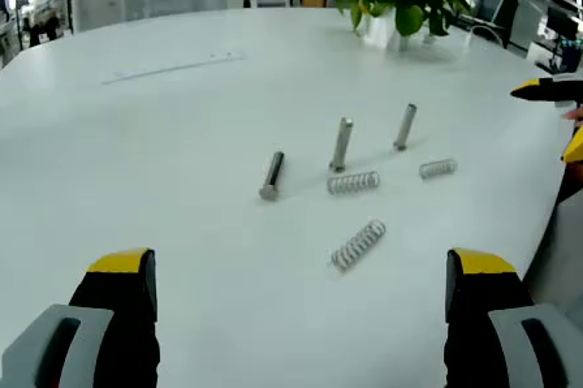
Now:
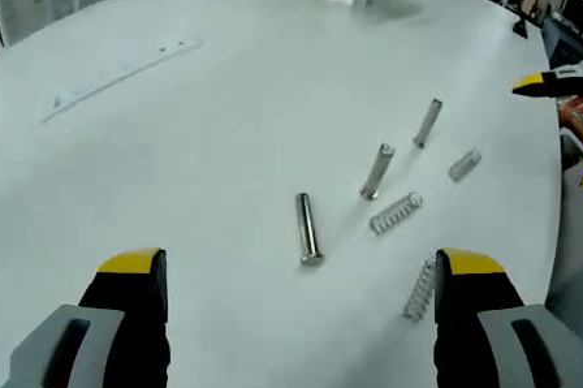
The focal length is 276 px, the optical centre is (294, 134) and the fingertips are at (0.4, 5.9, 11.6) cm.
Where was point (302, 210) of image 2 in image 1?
[275, 162]
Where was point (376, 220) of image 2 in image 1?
[332, 183]
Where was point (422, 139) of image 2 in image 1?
[402, 143]
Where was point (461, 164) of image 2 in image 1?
[433, 166]
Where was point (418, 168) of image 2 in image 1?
[390, 162]
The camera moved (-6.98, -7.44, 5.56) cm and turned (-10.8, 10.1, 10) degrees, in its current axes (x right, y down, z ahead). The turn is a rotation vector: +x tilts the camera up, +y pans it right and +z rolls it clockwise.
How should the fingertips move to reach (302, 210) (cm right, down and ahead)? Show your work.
Match in image 1: (275, 162)
Lens distortion: small
Corrected for the turn = (275, 162) rotated by (10.8, -10.1, -10) degrees = (226, 117)
Disparity in y = 117 - 210 = -93 px
Pixels from centre = 117 - 134 = -17 px
Depth = (focal length · move down - pixels from centre · move ahead) / disparity = (276 · (-7.44) - (-17) · 5.56) / (-93) = (-2053.44 - (-94.52)) / (-93) = -1958.92 / (-93) = 21.1 cm
Right of the camera ≈ 0.6 cm
Down from the camera ≈ 6.0 cm
Offset = (right, down, depth) - fingertips = (0.6, 6.0, 21.1) - (0.4, 5.9, 11.6) = (0.2, 0.1, 9.5) cm
Between the fingers? no
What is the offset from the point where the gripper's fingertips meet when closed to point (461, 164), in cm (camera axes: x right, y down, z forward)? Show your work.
Match in image 1: (433, 166)
Lens distortion: too large to triangulate
Depth ≈ 24.8 cm
Right of the camera ≈ 17.3 cm
Down from the camera ≈ 3.1 cm
Offset = (right, down, depth) - fingertips = (17.3, 3.1, 24.8) - (0.4, 5.9, 11.6) = (16.9, -2.8, 13.2) cm
Between the fingers? no
